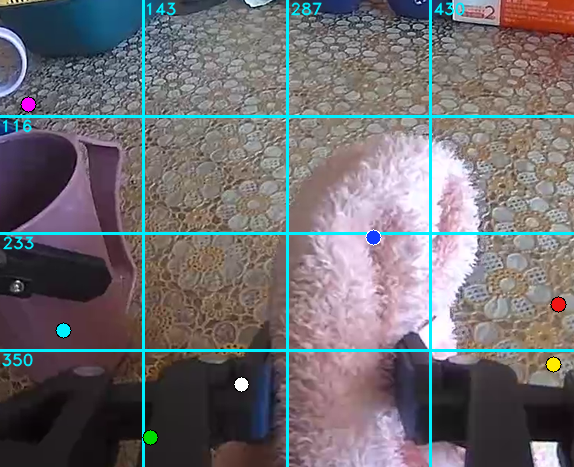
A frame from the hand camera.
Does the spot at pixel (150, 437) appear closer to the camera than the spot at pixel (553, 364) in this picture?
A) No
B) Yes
B) Yes

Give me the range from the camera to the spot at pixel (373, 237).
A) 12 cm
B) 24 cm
A) 12 cm

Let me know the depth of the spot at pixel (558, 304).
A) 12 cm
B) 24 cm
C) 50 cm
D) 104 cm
B) 24 cm

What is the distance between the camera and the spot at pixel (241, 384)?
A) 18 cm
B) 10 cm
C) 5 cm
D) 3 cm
B) 10 cm

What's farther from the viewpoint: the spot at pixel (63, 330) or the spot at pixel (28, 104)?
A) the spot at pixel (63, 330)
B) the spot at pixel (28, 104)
B) the spot at pixel (28, 104)

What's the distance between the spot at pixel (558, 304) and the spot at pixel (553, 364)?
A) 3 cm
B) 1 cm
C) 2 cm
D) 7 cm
A) 3 cm

